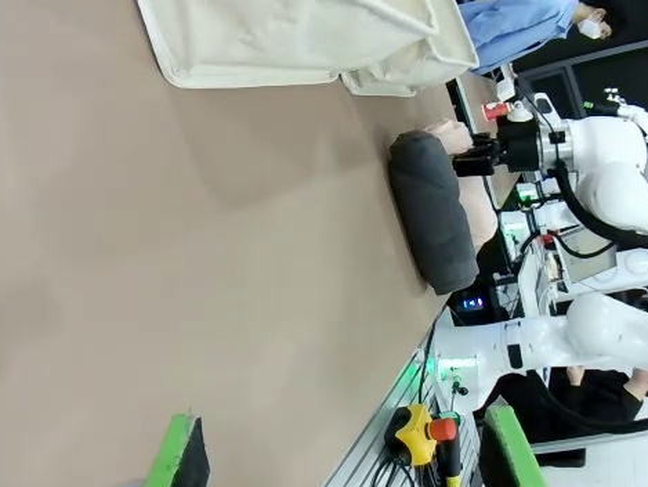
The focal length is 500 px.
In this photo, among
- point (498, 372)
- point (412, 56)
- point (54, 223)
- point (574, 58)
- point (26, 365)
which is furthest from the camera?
point (574, 58)

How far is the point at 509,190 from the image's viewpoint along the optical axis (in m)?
2.362

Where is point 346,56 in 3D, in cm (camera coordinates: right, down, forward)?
(1.9, -16.9, 43.1)

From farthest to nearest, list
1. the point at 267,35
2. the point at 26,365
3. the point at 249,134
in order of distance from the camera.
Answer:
the point at 249,134, the point at 267,35, the point at 26,365

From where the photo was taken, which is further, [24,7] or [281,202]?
[281,202]

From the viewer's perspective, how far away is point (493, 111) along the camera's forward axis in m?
2.157

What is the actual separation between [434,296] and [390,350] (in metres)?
0.189

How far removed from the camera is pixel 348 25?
341 millimetres

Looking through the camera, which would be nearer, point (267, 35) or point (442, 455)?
point (267, 35)

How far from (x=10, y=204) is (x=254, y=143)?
0.729 feet

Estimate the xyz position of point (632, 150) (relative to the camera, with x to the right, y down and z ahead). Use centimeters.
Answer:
(47.0, -15.2, 66.1)

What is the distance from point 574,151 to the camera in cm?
68.9

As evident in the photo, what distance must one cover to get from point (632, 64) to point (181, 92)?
4.550 meters

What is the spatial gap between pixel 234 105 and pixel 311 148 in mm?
110

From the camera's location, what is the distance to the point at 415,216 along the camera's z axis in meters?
0.619

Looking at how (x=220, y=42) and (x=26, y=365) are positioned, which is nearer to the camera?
(x=26, y=365)

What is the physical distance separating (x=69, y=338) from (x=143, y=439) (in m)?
0.068

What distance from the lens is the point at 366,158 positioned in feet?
1.939

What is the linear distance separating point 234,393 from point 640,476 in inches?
134.04

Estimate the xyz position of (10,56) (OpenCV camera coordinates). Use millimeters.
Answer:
(-168, -104, 220)

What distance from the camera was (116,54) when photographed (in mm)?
289

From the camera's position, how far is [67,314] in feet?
0.737

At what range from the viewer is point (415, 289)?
631 mm
